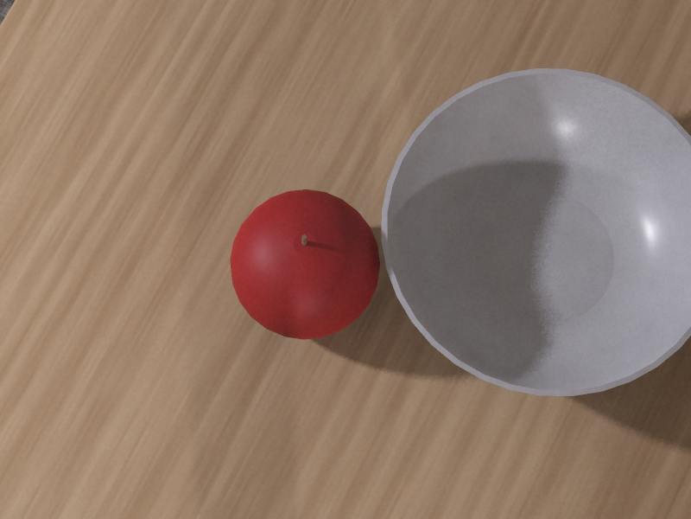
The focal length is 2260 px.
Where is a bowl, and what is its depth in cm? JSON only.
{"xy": [545, 232], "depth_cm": 122.2}
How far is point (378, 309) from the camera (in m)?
1.212
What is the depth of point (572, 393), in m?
1.144
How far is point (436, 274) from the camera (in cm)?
120.3
